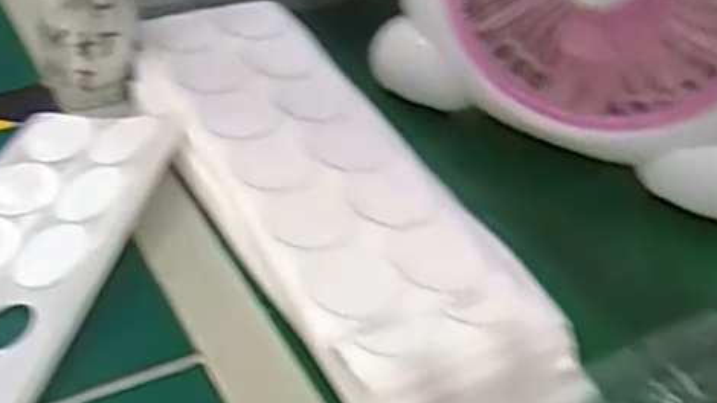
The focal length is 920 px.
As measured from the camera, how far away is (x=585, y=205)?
602 millimetres

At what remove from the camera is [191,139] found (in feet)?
1.672

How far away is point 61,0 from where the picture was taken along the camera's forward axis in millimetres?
504

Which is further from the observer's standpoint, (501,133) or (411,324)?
(501,133)

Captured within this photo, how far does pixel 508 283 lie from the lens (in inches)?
18.11

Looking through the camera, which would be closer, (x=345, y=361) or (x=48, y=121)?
(x=345, y=361)

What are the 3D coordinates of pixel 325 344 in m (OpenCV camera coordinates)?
(-0.015, 0.062, 0.404)

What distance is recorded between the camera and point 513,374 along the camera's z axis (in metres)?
0.441

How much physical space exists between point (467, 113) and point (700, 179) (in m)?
0.144

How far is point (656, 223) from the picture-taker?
586 mm

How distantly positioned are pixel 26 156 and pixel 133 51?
0.095m

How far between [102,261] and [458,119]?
0.277m

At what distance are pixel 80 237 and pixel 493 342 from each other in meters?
0.209

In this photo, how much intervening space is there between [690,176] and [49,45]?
1.241ft

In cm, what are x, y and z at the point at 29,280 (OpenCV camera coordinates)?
(-16.4, 4.0, 44.5)

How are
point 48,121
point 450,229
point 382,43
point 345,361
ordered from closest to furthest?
point 345,361 < point 450,229 < point 48,121 < point 382,43

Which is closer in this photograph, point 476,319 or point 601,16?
point 476,319

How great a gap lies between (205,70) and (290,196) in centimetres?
12.6

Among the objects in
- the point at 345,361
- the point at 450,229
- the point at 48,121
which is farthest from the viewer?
the point at 48,121

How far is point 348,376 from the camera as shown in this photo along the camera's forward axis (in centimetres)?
40.7

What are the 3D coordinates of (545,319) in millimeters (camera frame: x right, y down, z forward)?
(86, 55, 453)

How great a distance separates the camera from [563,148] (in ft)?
1.972

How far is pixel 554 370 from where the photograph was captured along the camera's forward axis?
1.488 ft
